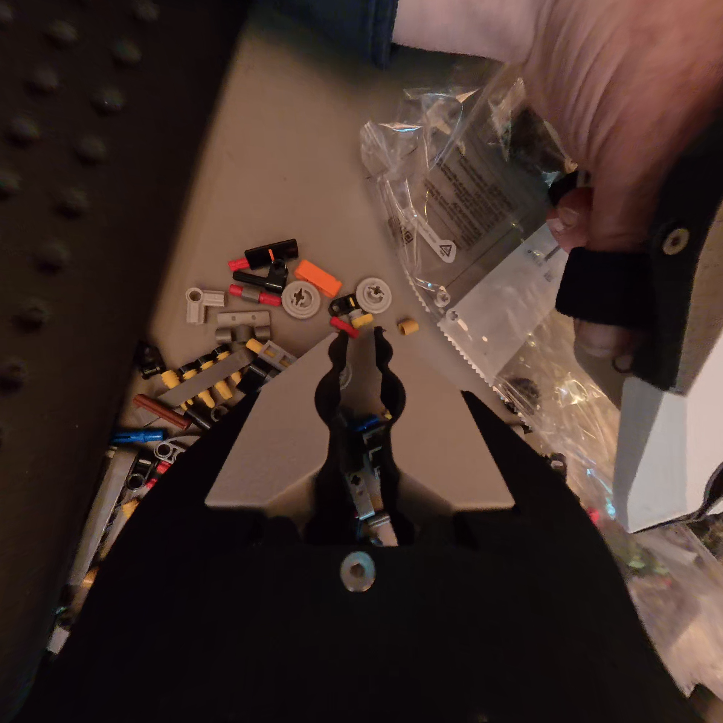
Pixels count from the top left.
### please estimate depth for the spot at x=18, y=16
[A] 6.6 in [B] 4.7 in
B

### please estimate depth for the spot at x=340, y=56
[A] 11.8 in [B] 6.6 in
B

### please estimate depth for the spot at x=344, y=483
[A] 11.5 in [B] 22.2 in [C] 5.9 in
C

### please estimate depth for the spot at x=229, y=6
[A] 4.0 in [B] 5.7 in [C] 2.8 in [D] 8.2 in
B

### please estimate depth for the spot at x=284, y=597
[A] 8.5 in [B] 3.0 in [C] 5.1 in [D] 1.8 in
D

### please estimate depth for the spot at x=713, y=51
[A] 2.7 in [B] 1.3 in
A

